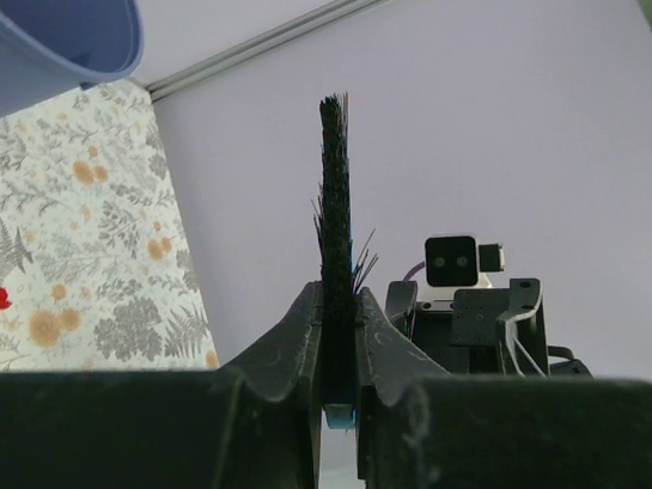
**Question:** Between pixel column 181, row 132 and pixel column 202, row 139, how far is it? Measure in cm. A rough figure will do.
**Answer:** 6 centimeters

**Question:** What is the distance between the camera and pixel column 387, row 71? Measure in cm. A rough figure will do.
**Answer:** 91 centimeters

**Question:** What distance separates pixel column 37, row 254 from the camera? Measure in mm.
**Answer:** 614 millimeters

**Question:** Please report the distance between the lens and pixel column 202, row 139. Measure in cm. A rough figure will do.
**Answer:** 102 centimeters

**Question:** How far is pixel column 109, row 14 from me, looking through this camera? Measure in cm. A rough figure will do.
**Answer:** 48 centimeters

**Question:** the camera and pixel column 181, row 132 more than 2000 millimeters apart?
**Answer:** no

